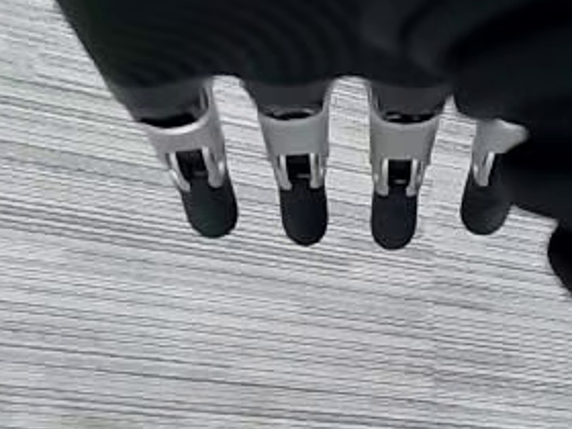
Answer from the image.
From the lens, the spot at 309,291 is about 72.0 centimeters away.
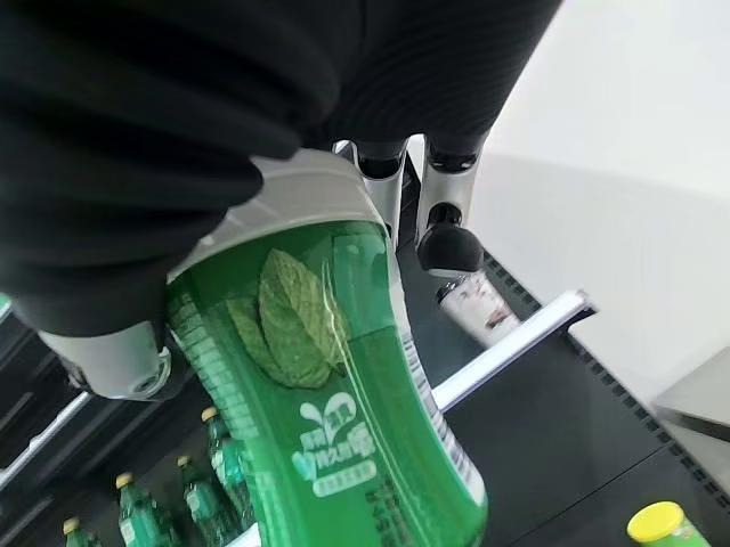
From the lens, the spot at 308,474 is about 7.7 centimeters away.
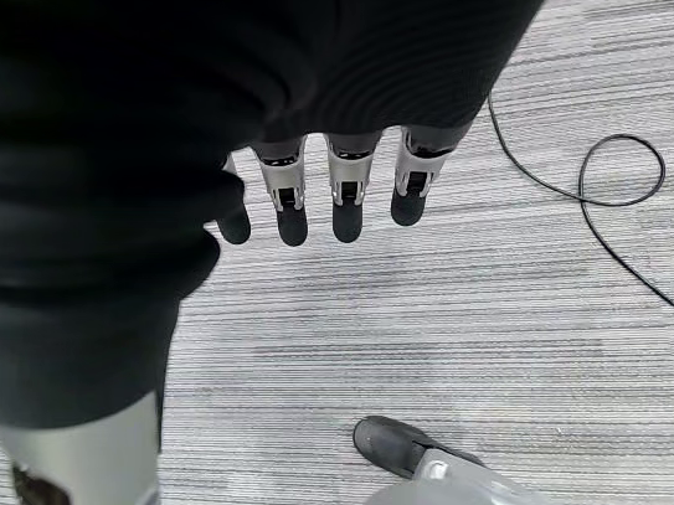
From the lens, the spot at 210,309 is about 66.5 centimeters away.
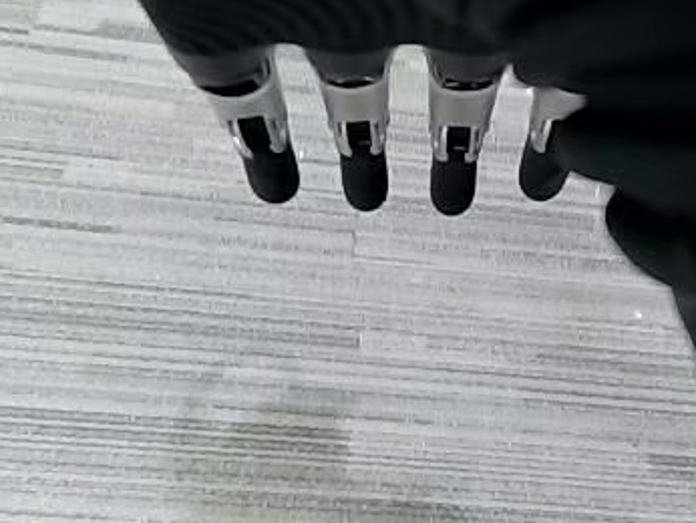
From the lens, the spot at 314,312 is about 71.2 centimeters away.
